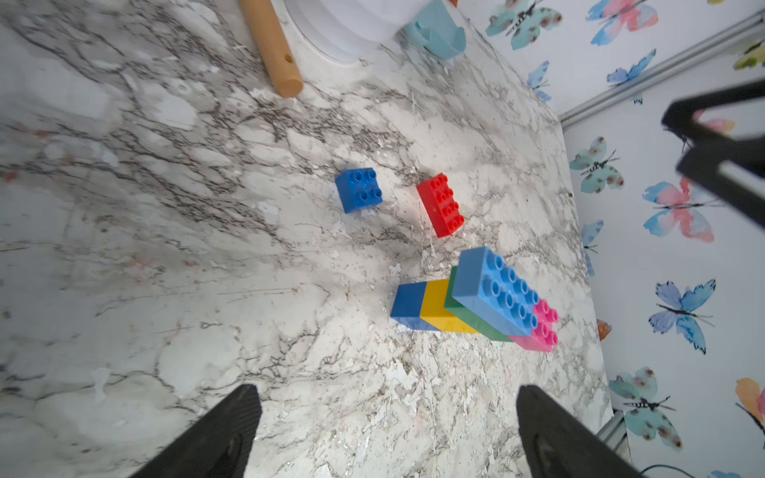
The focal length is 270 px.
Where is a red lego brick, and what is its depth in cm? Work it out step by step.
Location: (436, 194)
Edges: (430, 179), (453, 233)
Span in pixels = √((453 - 430)² + (233 - 179)²) = 59 px
True span ≈ 6.3 cm
Depth = focal length · true span / span in pixels = 270 · 6.3 / 59 = 28.8 cm
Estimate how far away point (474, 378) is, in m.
0.316
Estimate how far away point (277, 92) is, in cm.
22.2
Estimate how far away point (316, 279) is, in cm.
21.5
